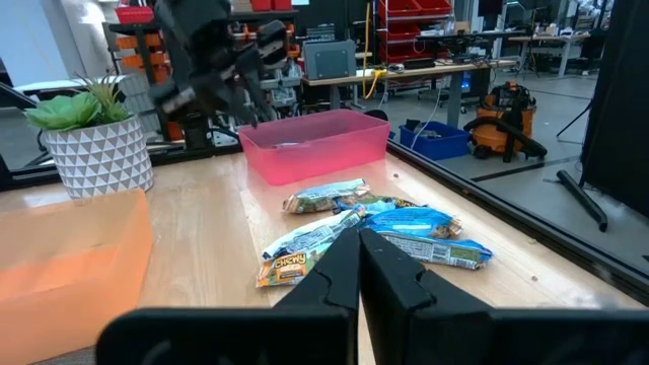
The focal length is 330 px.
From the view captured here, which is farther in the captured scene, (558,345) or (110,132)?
(110,132)

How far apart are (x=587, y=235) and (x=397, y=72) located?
5.583 ft

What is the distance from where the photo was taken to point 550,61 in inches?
219.90

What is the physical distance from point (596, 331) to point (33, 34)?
20.373 ft

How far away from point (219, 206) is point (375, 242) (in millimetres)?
466

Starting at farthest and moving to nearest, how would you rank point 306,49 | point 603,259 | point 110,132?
1. point 306,49
2. point 110,132
3. point 603,259

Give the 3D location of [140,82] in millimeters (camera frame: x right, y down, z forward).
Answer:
(-1568, -868, 2737)

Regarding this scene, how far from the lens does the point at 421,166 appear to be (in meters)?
0.591

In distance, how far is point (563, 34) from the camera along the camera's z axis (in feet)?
17.095

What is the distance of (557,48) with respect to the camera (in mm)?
5482

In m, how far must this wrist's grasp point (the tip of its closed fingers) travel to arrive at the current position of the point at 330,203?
0.362

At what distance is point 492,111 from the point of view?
279.1 centimetres

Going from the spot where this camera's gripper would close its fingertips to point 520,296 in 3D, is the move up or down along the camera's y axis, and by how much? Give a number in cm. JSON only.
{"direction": "down", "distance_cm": 8.5}

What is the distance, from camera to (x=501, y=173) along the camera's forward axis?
2.577 meters

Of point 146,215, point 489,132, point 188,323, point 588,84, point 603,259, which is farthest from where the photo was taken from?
point 588,84

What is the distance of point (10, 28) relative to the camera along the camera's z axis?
13.986 feet

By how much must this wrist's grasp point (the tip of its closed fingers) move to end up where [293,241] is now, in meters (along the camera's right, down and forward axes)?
(-0.048, 0.045, 0.263)

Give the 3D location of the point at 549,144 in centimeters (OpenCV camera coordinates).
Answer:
(212.3, -39.2, 309.4)

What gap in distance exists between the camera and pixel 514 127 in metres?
2.709

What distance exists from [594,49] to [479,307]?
7127mm

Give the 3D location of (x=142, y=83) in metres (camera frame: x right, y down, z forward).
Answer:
(-1.549, -0.858, 2.733)

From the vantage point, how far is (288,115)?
2.650m

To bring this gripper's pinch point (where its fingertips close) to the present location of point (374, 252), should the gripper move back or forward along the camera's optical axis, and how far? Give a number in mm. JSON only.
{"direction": "back", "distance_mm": 24}

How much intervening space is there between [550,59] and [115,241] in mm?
6970

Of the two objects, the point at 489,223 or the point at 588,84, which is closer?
the point at 489,223

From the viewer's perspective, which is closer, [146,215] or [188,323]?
[188,323]

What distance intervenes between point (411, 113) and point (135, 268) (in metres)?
4.036
